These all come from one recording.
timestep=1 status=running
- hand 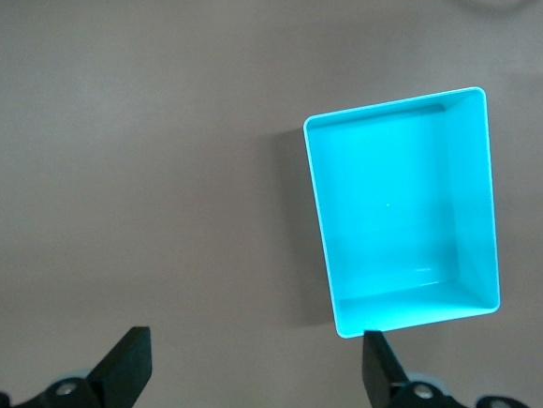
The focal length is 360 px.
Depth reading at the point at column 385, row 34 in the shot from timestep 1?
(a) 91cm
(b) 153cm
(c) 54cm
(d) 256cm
c
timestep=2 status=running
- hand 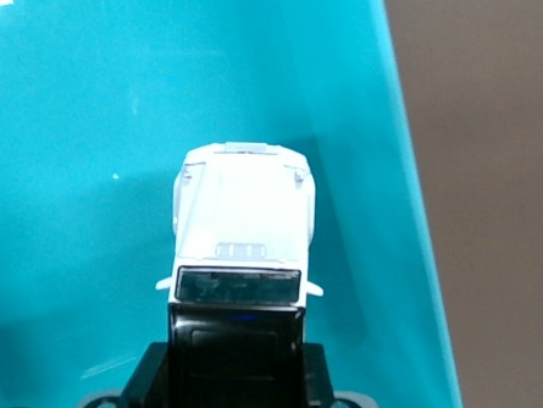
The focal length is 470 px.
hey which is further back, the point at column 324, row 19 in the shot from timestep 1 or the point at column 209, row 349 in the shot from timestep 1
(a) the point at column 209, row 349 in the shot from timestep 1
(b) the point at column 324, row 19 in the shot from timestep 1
a
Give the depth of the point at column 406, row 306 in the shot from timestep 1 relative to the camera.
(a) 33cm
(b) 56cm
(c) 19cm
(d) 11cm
b
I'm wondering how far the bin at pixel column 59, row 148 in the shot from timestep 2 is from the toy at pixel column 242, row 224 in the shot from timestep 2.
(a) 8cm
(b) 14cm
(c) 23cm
b
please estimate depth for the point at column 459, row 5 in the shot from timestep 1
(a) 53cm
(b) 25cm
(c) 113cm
a
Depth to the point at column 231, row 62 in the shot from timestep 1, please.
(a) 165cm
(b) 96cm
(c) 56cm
c
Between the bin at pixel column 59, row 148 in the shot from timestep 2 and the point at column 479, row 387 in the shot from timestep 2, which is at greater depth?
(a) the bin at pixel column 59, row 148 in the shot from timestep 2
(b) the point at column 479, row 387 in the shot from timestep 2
b
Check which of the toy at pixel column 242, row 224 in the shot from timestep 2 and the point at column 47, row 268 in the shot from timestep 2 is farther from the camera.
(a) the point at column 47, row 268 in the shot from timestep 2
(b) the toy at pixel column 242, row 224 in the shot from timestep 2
a
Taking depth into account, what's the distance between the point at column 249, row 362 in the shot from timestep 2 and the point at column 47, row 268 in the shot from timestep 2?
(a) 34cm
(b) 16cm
b
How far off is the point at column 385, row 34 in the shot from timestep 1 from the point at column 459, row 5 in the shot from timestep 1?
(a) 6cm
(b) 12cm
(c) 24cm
b
